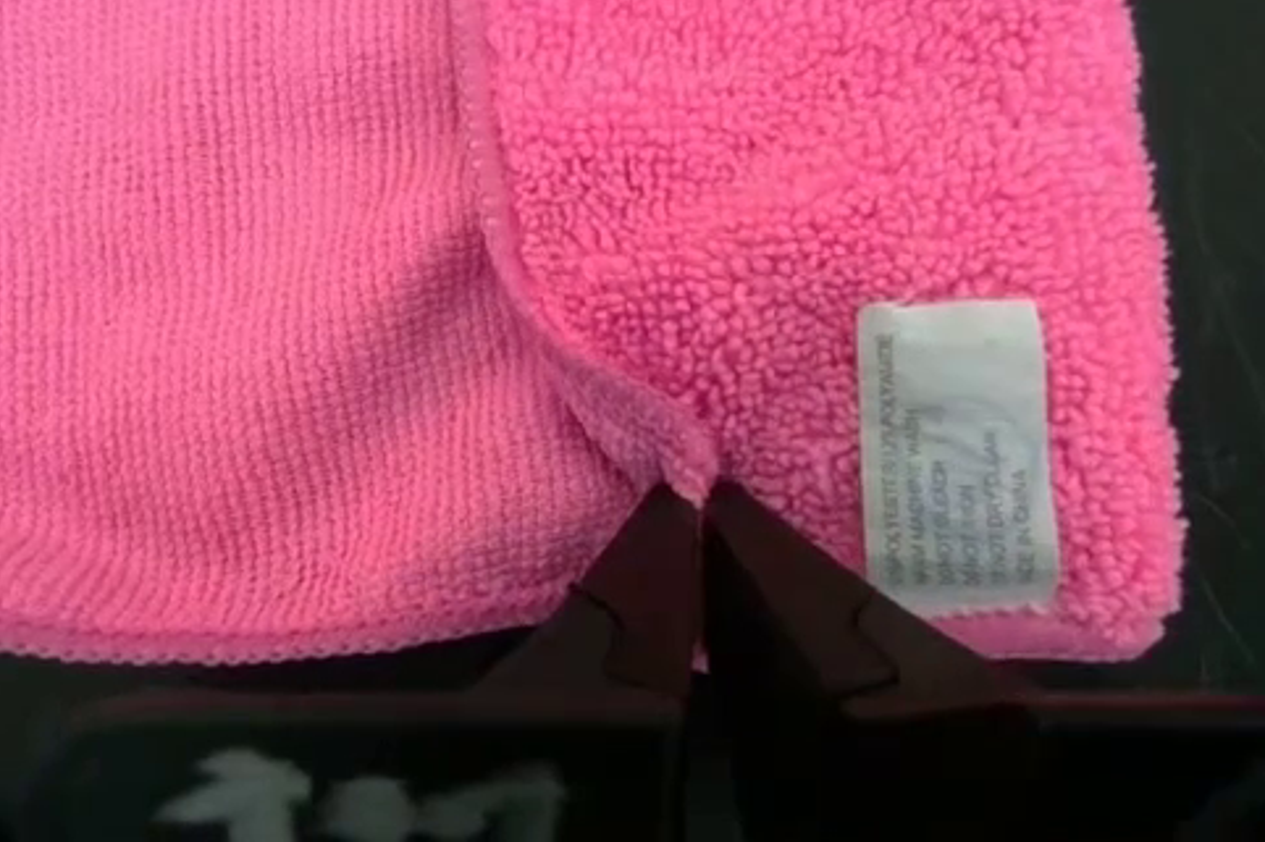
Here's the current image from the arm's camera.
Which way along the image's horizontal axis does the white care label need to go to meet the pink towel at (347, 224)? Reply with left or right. Left.
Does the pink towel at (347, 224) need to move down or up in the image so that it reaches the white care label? Down.
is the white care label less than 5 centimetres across Yes.
